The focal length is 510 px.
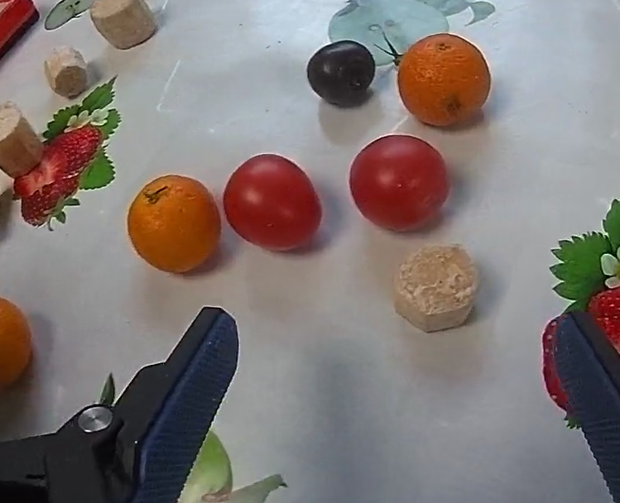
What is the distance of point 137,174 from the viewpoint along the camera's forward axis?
0.222 metres

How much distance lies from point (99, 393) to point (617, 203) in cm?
19.9

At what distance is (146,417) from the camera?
0.080 m

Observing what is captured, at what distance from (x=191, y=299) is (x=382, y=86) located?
4.73 inches

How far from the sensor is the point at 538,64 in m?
0.198

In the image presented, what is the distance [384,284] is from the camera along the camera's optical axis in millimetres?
167

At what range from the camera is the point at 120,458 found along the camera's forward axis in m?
0.073

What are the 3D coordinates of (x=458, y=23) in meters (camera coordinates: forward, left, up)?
(0.222, -0.071, 0.111)

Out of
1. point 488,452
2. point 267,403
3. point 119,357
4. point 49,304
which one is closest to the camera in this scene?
point 488,452

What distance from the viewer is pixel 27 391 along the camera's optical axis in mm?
179

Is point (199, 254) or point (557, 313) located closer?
point (557, 313)

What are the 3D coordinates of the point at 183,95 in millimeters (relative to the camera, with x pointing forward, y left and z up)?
(241, 65, 75)

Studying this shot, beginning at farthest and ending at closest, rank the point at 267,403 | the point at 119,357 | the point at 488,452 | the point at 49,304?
the point at 49,304
the point at 119,357
the point at 267,403
the point at 488,452

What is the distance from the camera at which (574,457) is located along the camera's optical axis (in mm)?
123

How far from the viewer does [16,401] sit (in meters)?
0.178

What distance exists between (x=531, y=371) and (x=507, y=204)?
0.200ft

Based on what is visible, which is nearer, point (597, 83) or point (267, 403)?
point (267, 403)

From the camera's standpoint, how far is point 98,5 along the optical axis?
0.266m

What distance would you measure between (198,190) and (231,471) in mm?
95

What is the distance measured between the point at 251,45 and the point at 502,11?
13.1cm

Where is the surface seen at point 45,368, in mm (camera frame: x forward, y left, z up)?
(183, 107, -50)
